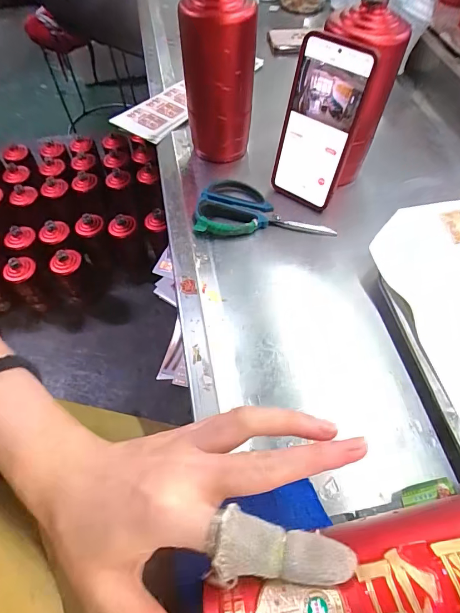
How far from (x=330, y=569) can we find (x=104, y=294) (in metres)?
1.070

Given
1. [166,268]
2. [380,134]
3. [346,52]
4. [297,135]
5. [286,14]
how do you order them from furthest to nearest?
[286,14]
[166,268]
[380,134]
[297,135]
[346,52]

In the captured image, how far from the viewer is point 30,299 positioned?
104.7 centimetres

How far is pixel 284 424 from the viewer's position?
0.213 metres

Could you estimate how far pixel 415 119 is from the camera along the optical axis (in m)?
0.633

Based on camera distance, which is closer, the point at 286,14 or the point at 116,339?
the point at 286,14

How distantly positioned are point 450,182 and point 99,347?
88.9cm

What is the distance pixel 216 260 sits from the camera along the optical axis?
1.435ft

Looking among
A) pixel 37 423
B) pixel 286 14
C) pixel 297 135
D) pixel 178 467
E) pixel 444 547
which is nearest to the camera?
pixel 444 547

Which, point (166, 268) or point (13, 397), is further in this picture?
point (166, 268)

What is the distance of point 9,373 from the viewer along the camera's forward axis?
0.889 feet

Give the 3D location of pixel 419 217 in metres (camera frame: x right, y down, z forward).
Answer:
(0.209, -0.098, 0.428)

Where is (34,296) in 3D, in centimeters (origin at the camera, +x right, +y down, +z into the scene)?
(-52.6, -2.6, 105.2)

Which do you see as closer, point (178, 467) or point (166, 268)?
point (178, 467)

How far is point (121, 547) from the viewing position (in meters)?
0.190

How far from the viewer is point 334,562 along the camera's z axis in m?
0.169

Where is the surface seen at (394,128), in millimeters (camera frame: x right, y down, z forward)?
(254, -275, 604)

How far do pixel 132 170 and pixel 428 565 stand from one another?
1295 mm

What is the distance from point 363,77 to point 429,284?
0.704 feet

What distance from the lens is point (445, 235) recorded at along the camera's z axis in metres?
0.421

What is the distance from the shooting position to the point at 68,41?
1.435m

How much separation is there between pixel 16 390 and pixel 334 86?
39.9 centimetres

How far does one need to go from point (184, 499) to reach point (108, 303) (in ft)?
3.275
